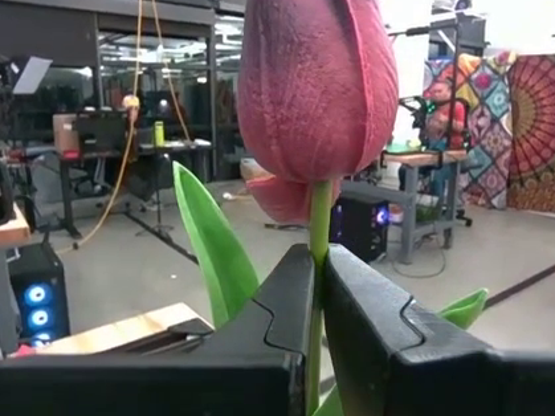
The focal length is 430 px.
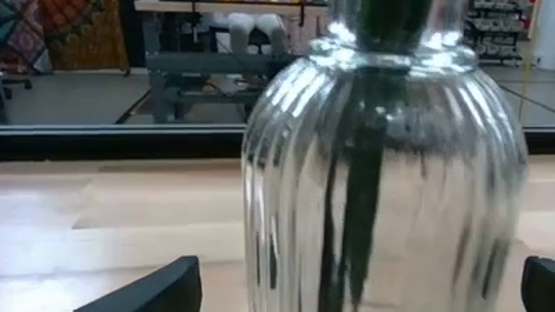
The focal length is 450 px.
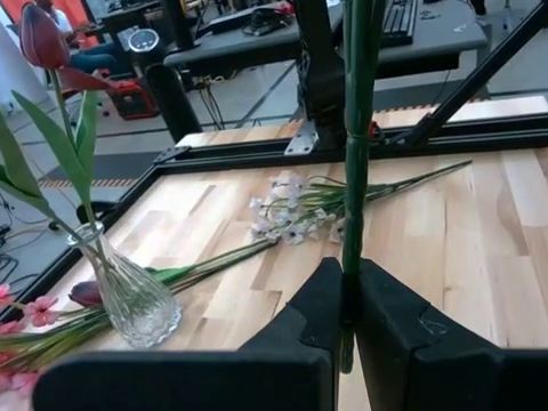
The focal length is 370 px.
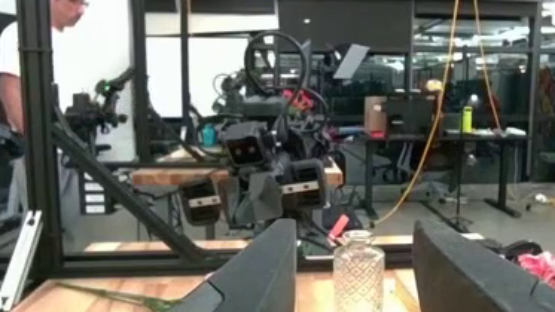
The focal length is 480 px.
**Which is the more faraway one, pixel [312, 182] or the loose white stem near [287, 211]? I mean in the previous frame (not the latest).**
pixel [312, 182]

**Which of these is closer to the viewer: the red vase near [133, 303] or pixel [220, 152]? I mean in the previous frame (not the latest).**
red vase near [133, 303]

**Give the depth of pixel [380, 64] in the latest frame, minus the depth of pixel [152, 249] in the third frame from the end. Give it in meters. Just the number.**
4.61

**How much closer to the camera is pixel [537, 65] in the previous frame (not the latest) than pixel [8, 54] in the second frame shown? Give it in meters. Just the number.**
1.41

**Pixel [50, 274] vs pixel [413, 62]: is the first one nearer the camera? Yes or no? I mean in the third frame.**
Yes.

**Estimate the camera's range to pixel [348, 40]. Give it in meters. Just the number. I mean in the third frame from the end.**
0.09

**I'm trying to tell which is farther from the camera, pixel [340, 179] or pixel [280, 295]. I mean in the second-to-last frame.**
pixel [340, 179]

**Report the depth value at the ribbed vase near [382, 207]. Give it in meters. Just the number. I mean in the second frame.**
0.08

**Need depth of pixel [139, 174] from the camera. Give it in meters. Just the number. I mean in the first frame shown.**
4.73

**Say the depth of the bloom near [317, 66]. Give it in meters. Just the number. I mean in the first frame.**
0.09

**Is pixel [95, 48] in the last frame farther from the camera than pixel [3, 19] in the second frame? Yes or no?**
No.

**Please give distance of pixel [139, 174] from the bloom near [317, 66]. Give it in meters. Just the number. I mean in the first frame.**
4.89

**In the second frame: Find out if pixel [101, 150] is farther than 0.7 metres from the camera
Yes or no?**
No.

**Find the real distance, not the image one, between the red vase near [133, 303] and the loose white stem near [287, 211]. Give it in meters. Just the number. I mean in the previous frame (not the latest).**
0.21

